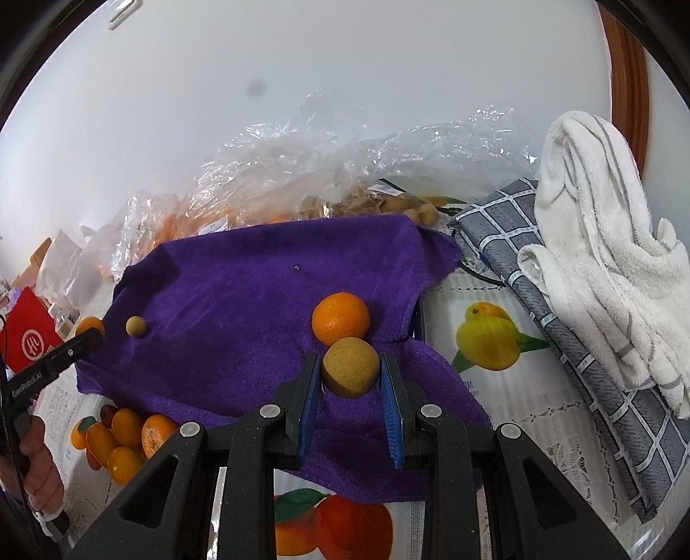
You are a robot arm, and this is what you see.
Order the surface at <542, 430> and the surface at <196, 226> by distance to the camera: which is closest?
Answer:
surface at <542, 430>
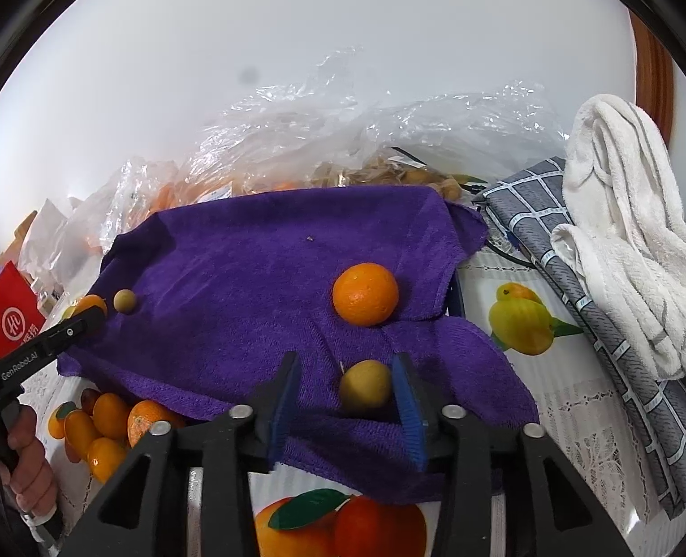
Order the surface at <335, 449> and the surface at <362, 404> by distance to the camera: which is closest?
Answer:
surface at <335, 449>
